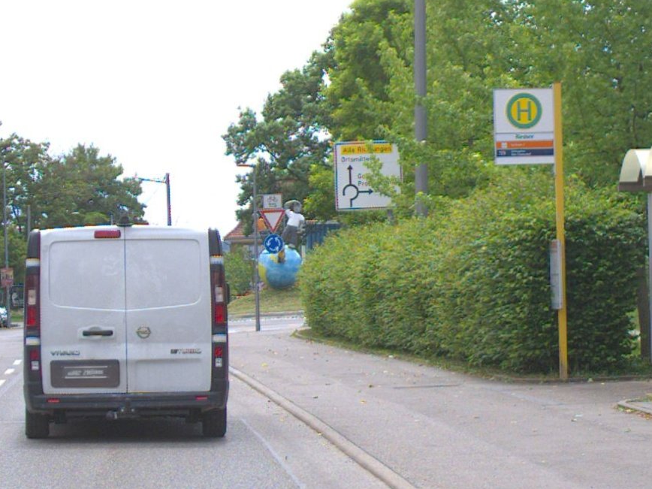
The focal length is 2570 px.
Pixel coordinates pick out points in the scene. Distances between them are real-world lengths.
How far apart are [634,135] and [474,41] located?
1614 centimetres

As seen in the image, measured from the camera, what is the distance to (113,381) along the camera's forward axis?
2224 centimetres

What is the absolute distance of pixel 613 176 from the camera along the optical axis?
35.8 m

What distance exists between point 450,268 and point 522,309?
23.9ft

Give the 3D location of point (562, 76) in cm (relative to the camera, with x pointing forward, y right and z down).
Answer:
(3607, 328, -231)

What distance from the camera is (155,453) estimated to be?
21.6 meters

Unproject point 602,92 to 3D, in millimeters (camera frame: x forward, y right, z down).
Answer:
(35438, 3766, -2052)

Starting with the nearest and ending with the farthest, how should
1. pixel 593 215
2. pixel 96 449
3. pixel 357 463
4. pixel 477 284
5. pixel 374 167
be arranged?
pixel 357 463
pixel 96 449
pixel 593 215
pixel 477 284
pixel 374 167

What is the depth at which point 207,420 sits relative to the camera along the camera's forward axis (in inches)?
877

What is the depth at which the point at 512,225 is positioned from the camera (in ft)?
111

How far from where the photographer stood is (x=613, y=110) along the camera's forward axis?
36313mm

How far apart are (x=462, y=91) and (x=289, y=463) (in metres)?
26.3

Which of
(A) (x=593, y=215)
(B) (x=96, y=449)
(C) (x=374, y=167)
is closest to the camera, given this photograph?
(B) (x=96, y=449)

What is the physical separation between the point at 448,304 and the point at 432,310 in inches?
59.1

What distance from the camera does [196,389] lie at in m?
22.3

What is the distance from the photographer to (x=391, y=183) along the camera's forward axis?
57120 millimetres

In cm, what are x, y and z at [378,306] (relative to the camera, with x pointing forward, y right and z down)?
(5044, 101, 119)

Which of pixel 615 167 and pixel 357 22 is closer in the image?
pixel 615 167

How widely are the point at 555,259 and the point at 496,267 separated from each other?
2.14 metres

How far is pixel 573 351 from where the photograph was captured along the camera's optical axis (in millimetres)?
31668

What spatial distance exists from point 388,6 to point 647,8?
100.0 feet

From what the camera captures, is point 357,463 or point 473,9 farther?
point 473,9
